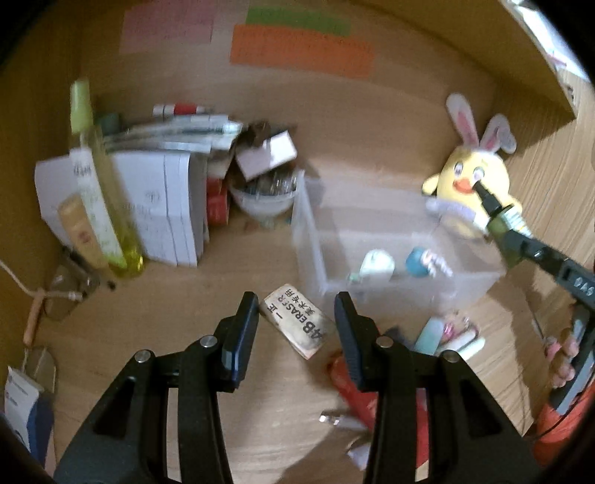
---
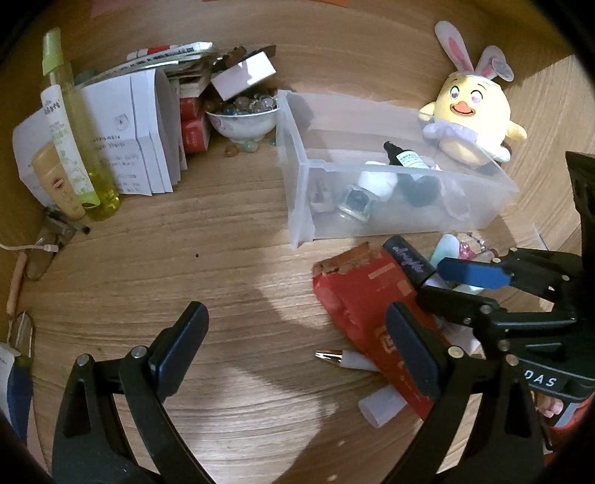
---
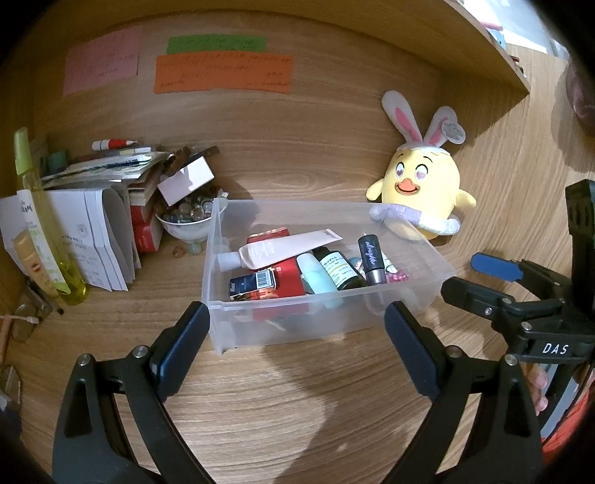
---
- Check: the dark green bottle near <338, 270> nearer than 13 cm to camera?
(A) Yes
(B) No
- (B) No
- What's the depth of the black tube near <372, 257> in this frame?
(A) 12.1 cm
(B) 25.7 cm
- (B) 25.7 cm
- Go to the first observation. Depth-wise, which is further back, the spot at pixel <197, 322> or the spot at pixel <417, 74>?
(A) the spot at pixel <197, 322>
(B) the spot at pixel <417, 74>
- (B) the spot at pixel <417, 74>
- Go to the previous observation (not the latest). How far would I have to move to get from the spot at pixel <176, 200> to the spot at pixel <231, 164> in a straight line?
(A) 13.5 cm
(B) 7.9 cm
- (B) 7.9 cm
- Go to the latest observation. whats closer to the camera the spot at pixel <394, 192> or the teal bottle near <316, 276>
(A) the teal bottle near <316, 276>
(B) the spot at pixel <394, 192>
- (A) the teal bottle near <316, 276>
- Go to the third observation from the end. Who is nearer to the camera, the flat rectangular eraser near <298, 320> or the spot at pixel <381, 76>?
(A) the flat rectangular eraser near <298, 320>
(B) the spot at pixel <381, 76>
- (A) the flat rectangular eraser near <298, 320>
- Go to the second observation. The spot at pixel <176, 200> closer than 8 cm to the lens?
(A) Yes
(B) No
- (B) No
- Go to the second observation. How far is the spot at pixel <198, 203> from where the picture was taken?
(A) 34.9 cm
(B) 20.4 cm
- (B) 20.4 cm
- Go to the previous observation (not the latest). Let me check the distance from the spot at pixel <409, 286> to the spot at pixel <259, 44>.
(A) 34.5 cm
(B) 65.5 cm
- (A) 34.5 cm
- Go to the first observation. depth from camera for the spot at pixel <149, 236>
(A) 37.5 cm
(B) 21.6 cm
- (B) 21.6 cm
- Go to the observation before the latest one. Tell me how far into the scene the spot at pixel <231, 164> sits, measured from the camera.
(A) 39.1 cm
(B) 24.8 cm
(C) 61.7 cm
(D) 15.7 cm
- (B) 24.8 cm
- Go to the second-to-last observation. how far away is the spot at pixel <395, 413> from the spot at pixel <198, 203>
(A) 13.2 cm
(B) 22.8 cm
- (B) 22.8 cm
